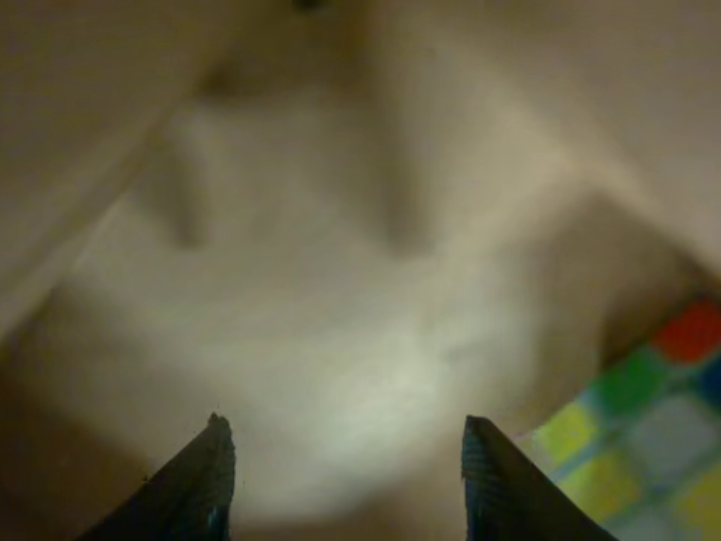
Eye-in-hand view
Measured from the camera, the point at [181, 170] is 117mm away.
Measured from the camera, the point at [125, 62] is 109mm away.
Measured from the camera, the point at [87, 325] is 130mm away.
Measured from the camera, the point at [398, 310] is 129mm away.
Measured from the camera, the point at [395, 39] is 109mm away.
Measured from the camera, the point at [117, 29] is 108mm away.
